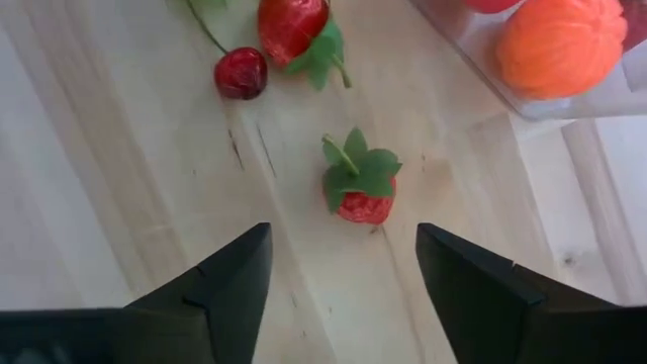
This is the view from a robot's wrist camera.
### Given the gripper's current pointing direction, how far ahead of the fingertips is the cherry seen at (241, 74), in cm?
4 cm forward.

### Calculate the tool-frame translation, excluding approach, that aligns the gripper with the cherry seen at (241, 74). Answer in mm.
Go 43 mm to the left and 49 mm up.

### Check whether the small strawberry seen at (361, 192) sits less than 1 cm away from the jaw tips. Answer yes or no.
No.

